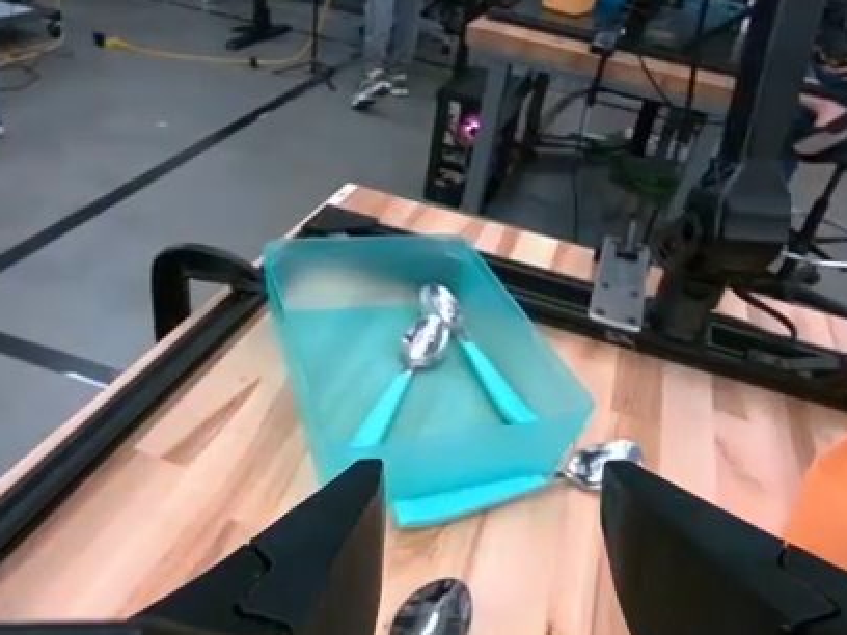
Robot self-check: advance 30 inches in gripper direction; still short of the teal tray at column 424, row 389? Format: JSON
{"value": false}
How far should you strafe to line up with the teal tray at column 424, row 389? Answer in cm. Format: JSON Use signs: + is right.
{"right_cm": -1.8}
